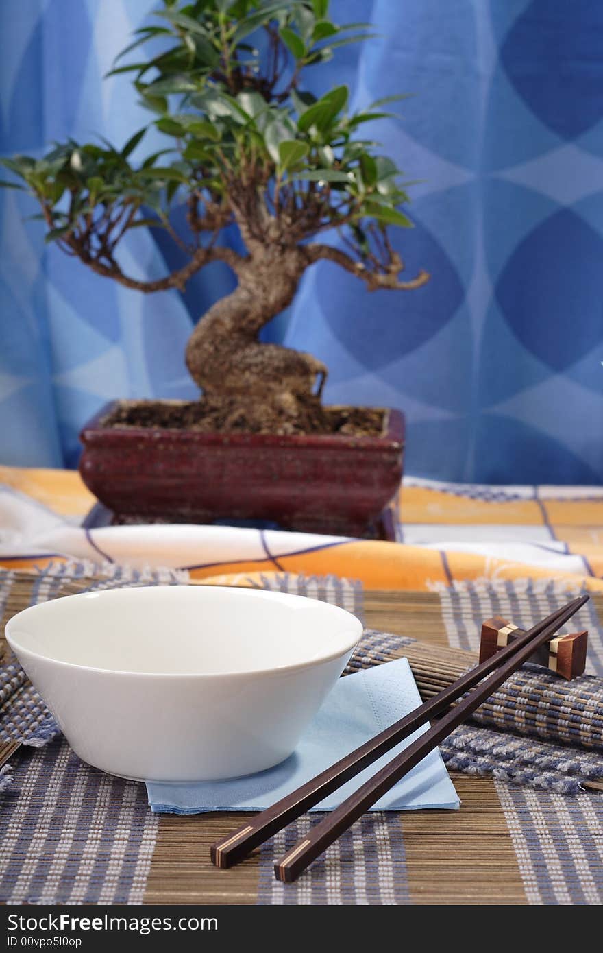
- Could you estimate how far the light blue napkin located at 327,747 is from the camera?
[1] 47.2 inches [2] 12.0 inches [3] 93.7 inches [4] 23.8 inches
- 4
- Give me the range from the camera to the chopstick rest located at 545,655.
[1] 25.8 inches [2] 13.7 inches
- 1
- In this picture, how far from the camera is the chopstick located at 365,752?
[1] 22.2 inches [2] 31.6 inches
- 1
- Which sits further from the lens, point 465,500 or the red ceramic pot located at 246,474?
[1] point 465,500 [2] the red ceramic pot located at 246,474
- 1
